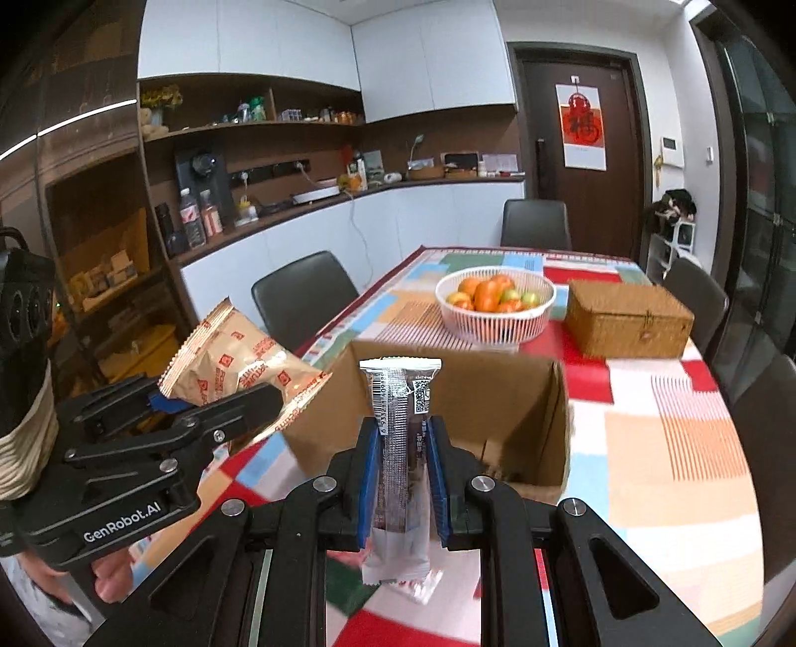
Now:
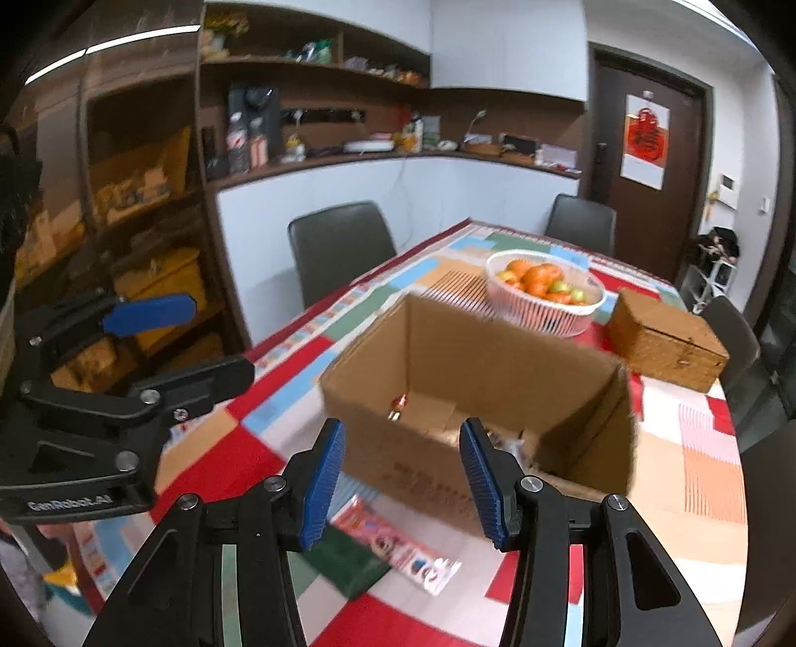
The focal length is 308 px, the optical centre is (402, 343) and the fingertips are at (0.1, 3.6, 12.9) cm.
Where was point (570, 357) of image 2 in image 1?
[510, 365]
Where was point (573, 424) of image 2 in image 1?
[533, 427]
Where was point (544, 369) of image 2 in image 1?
[486, 382]
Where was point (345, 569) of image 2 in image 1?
[341, 591]
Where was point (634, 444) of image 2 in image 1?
[569, 437]
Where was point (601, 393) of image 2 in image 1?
[546, 394]
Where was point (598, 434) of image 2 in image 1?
[549, 432]
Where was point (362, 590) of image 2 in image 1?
[358, 607]
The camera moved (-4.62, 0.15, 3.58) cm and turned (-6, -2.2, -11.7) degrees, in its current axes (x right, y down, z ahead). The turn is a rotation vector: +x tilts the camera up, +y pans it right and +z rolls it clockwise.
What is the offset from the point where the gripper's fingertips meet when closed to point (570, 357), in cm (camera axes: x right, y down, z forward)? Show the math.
In image 1: (510, 365)
Lens distortion: too large to triangulate
Depth by eye ≈ 25.6 cm
Right of the camera ≈ 15.6 cm
Down from the camera ≈ 1.3 cm
Offset = (right, down, depth) − fingertips = (15.6, 1.3, 25.6) − (0.1, 3.6, 12.9) = (15.5, -2.3, 12.7) cm
If I closed now, would that point be between the fingertips? no
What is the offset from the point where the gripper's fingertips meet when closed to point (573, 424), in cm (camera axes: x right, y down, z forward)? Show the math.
In image 1: (533, 427)
Lens distortion: too large to triangulate
Depth by eye ≈ 29.1 cm
Right of the camera ≈ 18.8 cm
Down from the camera ≈ 8.8 cm
Offset = (right, down, depth) − fingertips = (18.8, 8.8, 29.1) − (0.1, 3.6, 12.9) = (18.7, 5.2, 16.2) cm
If I closed now, would that point be between the fingertips? no
